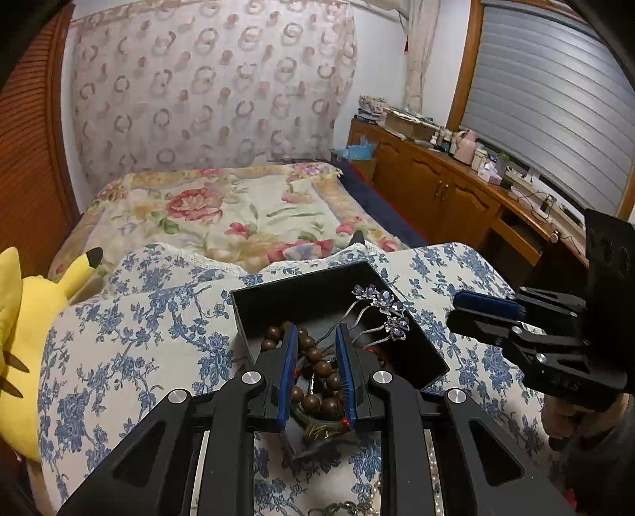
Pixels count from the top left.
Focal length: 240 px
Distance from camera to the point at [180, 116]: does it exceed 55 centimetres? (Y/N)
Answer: Y
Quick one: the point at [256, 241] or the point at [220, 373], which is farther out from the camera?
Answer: Between the point at [220, 373] and the point at [256, 241], the one lying at greater depth is the point at [256, 241].
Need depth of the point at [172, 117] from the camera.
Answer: The point at [172, 117] appears at a camera distance of 129.0 centimetres.
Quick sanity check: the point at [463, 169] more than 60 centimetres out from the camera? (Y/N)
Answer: Y
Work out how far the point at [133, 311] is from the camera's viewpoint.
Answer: The point at [133, 311] sits 20.3 centimetres from the camera.
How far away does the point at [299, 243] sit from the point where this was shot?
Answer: Looking through the camera, the point at [299, 243] is about 77.1 centimetres away.
